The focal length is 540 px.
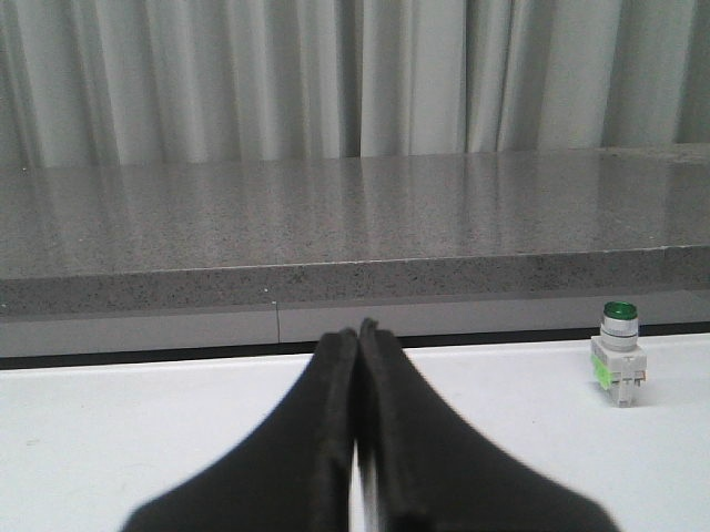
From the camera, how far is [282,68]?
1083mm

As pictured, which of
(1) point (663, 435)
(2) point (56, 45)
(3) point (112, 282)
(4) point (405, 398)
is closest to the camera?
(4) point (405, 398)

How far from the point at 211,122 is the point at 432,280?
2.455ft

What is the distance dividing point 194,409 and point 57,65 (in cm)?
88.9

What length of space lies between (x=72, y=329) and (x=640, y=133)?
115.0 cm

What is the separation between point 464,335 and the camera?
55.6 cm

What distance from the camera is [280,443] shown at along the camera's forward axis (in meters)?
0.074

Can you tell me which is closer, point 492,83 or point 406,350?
point 406,350

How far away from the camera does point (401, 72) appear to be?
3.622 feet

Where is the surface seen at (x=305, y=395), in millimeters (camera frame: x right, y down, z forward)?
(-8, 26, 91)

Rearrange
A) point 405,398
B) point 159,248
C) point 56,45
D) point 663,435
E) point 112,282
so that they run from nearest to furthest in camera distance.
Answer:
point 405,398 → point 663,435 → point 112,282 → point 159,248 → point 56,45

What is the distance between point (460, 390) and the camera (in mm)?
474

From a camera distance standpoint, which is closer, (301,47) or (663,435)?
(663,435)

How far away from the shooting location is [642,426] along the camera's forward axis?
0.419 m

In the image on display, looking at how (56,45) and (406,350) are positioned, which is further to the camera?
(56,45)

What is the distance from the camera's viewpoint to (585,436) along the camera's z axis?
0.411 m

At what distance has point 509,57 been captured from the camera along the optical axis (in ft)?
3.521

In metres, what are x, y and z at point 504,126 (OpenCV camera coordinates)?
(0.304, -0.235, 1.118)

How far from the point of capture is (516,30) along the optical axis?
1.054 metres

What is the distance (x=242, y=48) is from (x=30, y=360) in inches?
29.04

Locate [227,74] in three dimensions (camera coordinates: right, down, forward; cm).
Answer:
(-25.9, -33.8, 110.7)

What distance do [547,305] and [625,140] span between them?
2.669ft

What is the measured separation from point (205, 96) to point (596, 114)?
800 mm
